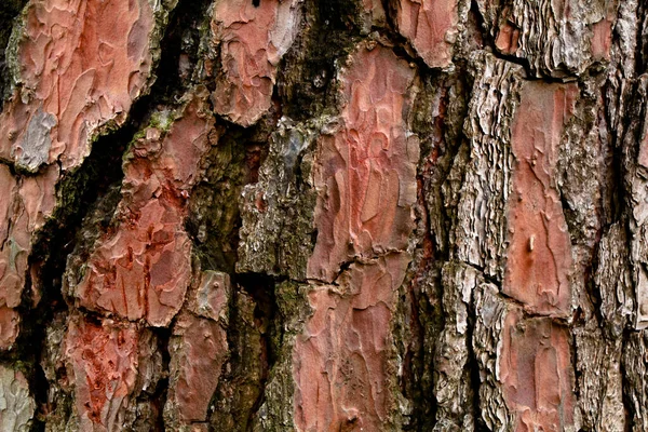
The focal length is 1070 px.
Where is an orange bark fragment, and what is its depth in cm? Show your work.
Location: (367, 166)
Edges: (331, 281), (387, 50)
Apparent size = √((387 − 331)² + (281 − 50)²) = 238 px
True size ≈ 13.0 cm
Depth = focal length × true size ÷ apparent size = 1070 × 13.0 ÷ 238 = 58.4 cm
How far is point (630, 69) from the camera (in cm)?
60.8
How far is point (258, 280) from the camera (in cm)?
59.1
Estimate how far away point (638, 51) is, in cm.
61.0
